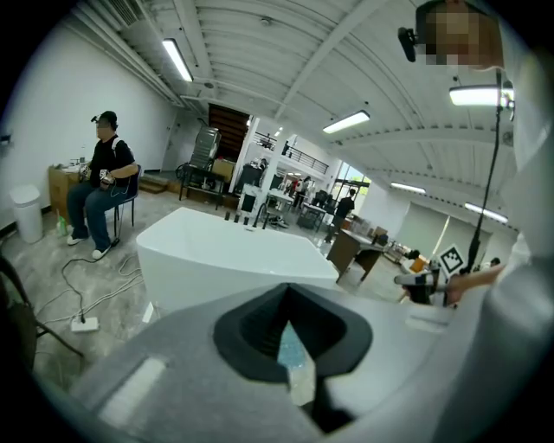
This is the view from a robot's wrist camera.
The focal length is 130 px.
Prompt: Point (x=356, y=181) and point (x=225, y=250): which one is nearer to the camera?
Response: point (x=225, y=250)

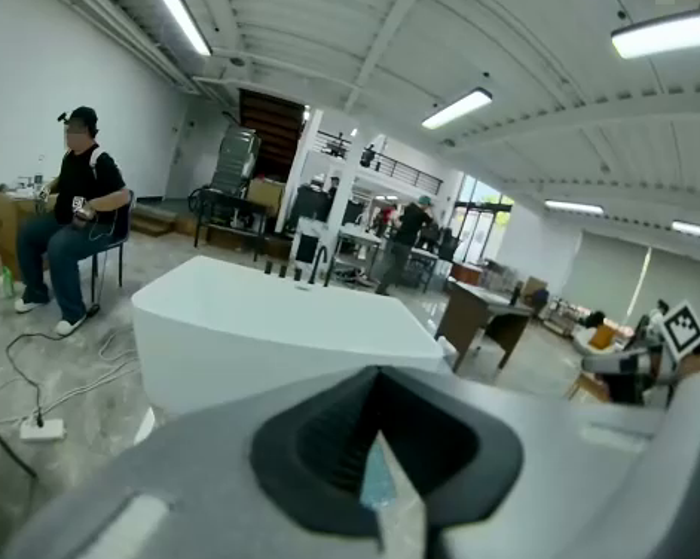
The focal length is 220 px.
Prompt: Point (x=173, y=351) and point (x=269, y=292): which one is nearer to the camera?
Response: point (x=173, y=351)

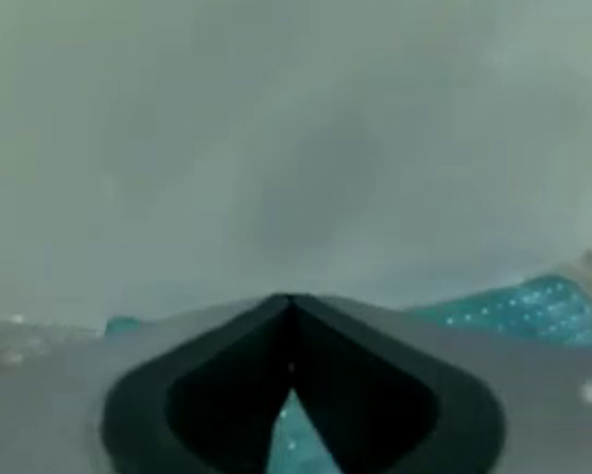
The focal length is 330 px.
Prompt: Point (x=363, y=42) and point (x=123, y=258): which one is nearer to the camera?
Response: point (x=363, y=42)

